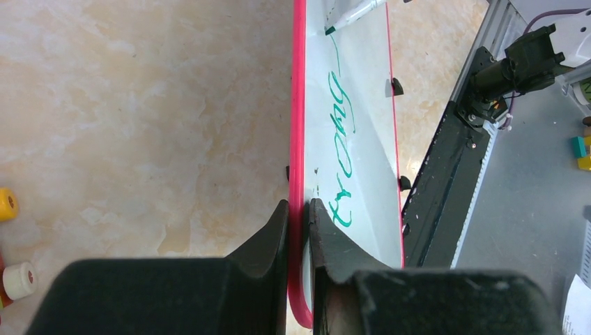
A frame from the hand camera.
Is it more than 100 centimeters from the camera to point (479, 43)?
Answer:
no
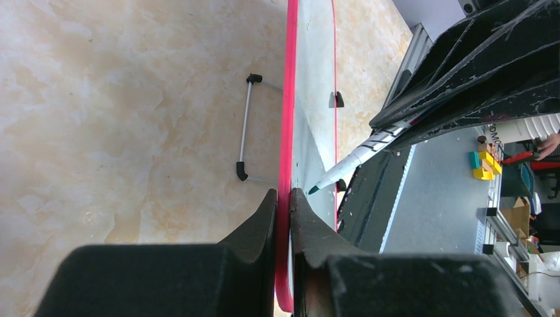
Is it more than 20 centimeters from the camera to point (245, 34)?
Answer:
yes
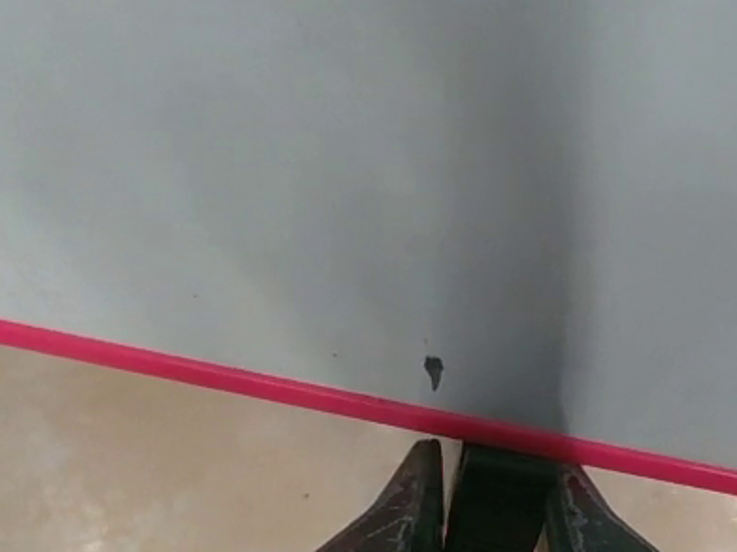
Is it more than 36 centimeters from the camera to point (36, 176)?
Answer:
no
